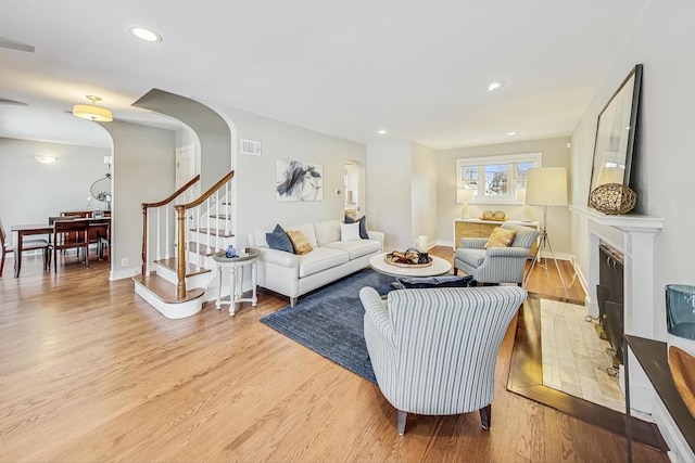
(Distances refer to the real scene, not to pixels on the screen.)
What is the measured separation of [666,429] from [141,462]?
275cm

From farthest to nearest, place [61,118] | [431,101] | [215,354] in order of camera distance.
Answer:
[61,118] > [431,101] > [215,354]

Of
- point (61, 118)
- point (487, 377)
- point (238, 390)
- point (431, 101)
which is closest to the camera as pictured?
point (487, 377)

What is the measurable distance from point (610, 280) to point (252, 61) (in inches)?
141

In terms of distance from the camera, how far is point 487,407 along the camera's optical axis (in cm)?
159

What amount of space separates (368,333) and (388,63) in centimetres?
228

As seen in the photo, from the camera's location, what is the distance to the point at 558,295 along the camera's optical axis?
3680 mm

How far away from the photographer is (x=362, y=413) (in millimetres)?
1709

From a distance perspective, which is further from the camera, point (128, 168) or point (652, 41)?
point (128, 168)

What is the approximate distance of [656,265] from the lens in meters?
1.60

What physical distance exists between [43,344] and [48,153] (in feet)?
20.2

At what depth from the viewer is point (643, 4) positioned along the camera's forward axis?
1.77 meters

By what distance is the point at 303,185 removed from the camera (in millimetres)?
4703

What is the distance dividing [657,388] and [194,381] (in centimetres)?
247

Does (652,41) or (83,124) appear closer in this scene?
(652,41)

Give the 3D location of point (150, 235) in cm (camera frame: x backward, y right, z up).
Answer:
(-475, -339, -7)

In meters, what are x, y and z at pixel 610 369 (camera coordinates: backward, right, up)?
(-2.09, 1.99, -1.04)

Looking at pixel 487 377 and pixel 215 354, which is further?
pixel 215 354

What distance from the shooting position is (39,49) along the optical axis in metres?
2.25

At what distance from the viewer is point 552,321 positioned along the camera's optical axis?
9.70ft

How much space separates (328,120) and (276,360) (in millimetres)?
3490

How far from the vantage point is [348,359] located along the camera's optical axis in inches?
89.4

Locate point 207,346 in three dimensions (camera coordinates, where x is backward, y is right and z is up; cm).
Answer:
(-248, -125, -103)
